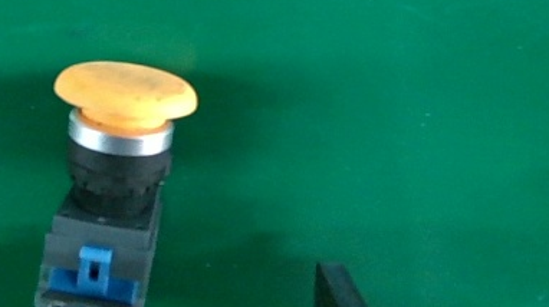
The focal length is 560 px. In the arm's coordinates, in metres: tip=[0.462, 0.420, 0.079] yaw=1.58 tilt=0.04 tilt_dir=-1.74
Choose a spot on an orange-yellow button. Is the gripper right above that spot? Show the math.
Orange-yellow button: pixel (107, 213)
Spot straight below the gripper: (156, 274)
Gap right in the image: about -0.012 m
Gap up in the image: about 0.025 m
Image right, in the arm's axes = (cos(yaw), sin(yaw)) = (cos(1.58), sin(1.58)) = (-0.009, 1.000)
Image up, in the arm's axes = (-sin(yaw), cos(yaw)) = (-1.000, -0.009)
Move = gap right * image right + gap up * image up = -0.012 * (-0.009, 1.000) + 0.025 * (-1.000, -0.009) = (-0.025, -0.012) m
Goal = tip + move = (0.462, 0.420) + (-0.025, -0.012) = (0.437, 0.408) m
Length of the move = sqrt((-0.025)^2 + (-0.012)^2) = 0.028 m
Lined up (within 0.02 m)? 0.028 >= 0.02, so no
